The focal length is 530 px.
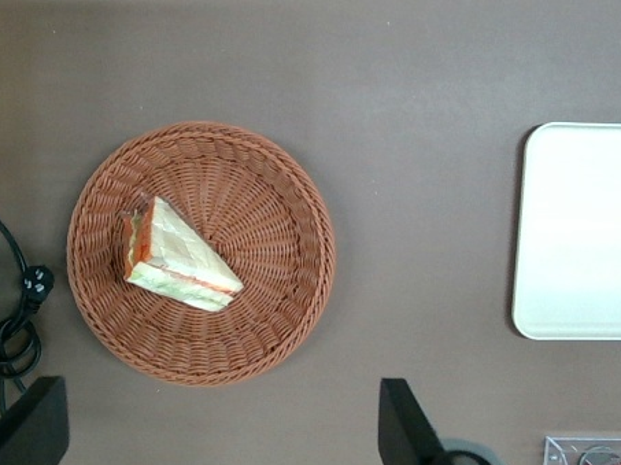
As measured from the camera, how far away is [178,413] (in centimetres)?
65.1

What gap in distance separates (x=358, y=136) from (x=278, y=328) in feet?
0.794

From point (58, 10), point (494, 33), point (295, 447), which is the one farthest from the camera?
point (295, 447)

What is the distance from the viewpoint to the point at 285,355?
60.2cm

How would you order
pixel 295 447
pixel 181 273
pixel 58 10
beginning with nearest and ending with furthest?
pixel 181 273
pixel 58 10
pixel 295 447

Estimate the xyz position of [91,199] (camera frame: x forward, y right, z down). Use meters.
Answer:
(0.552, -0.235, -0.035)

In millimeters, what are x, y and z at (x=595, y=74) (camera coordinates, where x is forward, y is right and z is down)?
(651, 336, -187)

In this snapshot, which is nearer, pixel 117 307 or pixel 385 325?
pixel 117 307

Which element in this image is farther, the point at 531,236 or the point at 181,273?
the point at 531,236

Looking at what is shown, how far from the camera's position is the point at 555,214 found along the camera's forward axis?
0.667m

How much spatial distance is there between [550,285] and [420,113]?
0.879ft

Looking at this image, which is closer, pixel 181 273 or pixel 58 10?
pixel 181 273

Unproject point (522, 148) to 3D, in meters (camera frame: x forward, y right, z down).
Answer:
(0.653, 0.252, -0.100)

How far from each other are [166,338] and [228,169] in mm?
211

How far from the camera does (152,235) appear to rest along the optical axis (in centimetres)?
51.2

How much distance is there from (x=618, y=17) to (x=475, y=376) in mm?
462

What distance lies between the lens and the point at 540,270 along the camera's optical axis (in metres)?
0.675

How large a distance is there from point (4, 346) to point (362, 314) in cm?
43.0

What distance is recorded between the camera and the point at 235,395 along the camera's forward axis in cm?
65.6

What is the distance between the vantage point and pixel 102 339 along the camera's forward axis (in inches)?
22.63

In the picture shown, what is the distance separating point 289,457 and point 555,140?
50.5 centimetres

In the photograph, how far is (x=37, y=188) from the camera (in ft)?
1.945

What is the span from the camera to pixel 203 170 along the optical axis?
0.598 metres
